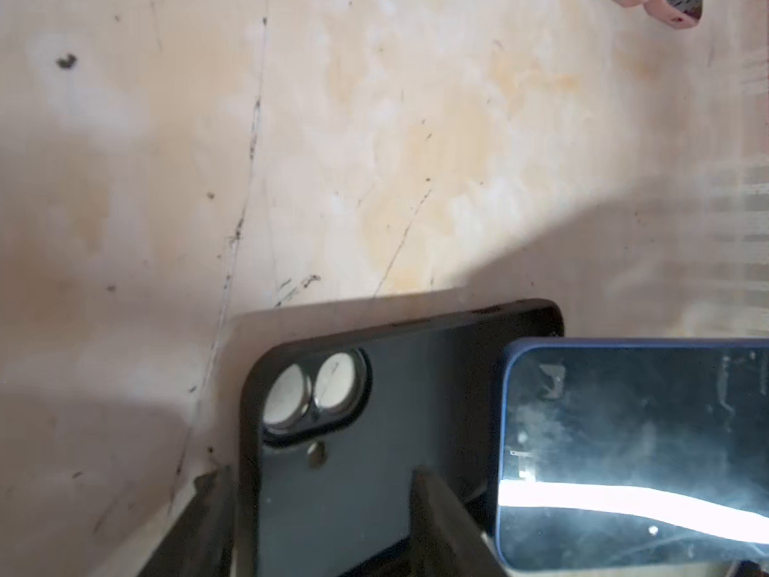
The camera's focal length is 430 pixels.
Q: Would packing the phone near <664, 435> away shrink the tally of items right of the gripper in the camera's view?
A: yes
Q: Which side of the phone near <664, 435> do I nudge, right or left, so it ends up closer to the middle of the image?
A: right
